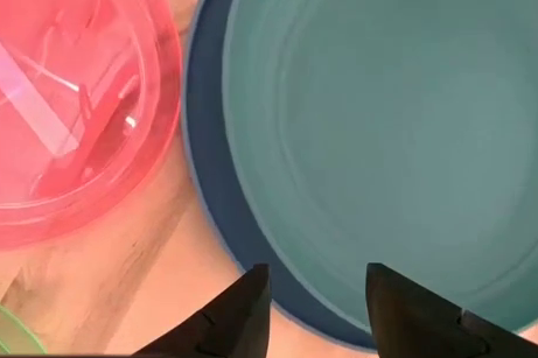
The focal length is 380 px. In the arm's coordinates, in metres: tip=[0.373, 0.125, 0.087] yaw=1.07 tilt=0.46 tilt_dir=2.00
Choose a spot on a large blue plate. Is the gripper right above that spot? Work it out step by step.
Large blue plate: at (223, 222)
Spot straight below the gripper: (283, 259)
Offset right in the picture ≈ -0.019 m
Offset up in the picture ≈ 0.014 m
Picture right, in the arm's axes = (cos(yaw), sin(yaw)) = (cos(1.07), sin(1.07)) = (0.480, 0.877)
Picture up, in the arm's axes = (-sin(yaw), cos(yaw)) = (-0.877, 0.480)
Move = offset right * picture right + offset up * picture up = -0.019 * (0.480, 0.877) + 0.014 * (-0.877, 0.480) = (-0.021, -0.010) m
New position = tip + move = (0.373, 0.125) + (-0.021, -0.010) = (0.352, 0.115) m
Distance to move = sqrt((-0.021)^2 + (-0.010)^2) = 0.023 m
Lined up (within 0.02 m)? 0.023 >= 0.02, so no
